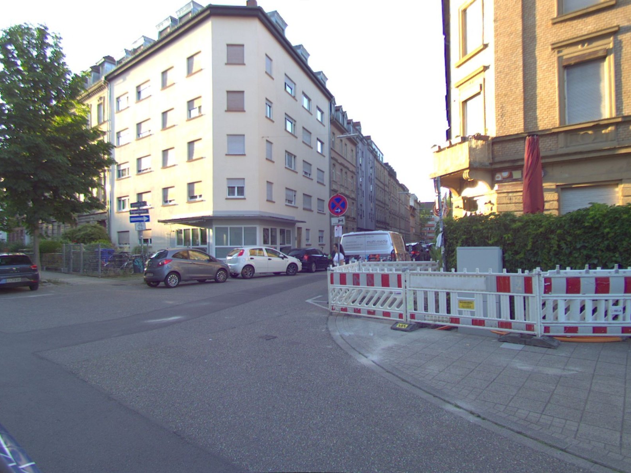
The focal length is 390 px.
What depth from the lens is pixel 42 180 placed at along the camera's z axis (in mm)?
15153

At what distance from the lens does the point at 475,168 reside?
1408 cm

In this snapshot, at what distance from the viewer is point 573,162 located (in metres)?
12.8

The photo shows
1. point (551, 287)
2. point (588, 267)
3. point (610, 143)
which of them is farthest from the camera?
point (610, 143)

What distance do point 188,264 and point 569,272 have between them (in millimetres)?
12859

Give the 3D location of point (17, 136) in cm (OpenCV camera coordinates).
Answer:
(-1138, -373, 1478)

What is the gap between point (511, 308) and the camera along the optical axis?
729 cm

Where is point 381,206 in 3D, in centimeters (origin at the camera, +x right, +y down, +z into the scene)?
(1160, -518, 6995)

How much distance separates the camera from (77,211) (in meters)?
18.1

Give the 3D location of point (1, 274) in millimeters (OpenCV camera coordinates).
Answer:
(-11127, 1310, 13707)

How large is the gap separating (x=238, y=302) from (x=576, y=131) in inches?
463

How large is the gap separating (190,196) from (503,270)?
23.3m

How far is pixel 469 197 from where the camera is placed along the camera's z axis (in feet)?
52.1

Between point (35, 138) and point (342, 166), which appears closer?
point (35, 138)

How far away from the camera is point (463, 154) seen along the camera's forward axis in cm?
1428

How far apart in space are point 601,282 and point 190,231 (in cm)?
2428

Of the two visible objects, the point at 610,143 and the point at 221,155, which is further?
the point at 221,155

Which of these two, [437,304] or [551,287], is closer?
[551,287]

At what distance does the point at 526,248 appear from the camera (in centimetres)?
725

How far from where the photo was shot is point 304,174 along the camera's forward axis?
3567 centimetres

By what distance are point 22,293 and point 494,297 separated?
16010 millimetres

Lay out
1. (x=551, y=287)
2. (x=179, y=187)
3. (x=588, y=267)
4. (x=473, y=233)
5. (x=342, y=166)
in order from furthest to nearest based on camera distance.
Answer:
(x=342, y=166) > (x=179, y=187) > (x=473, y=233) > (x=588, y=267) > (x=551, y=287)

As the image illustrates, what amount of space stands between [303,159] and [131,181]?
14325mm
